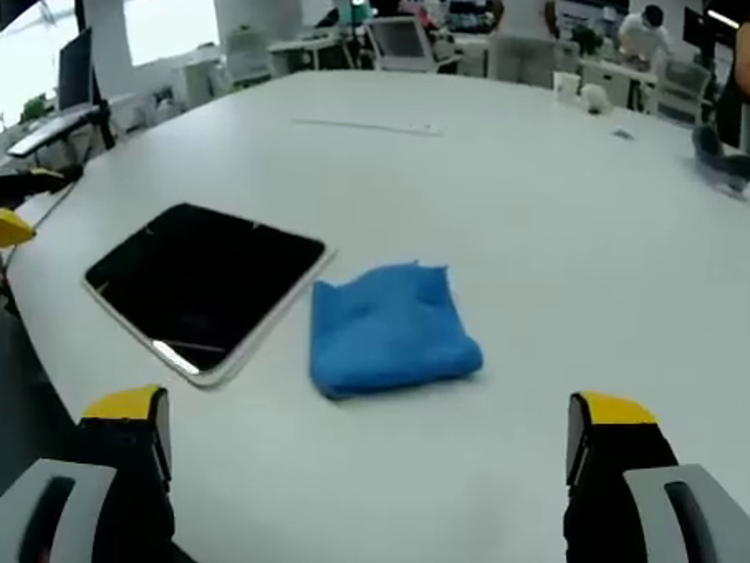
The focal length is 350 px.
Measured across, the blue cleaning cloth at pixel (386, 330) comes to 93 mm.
The blue cleaning cloth at pixel (386, 330) is at a depth of 201 mm.
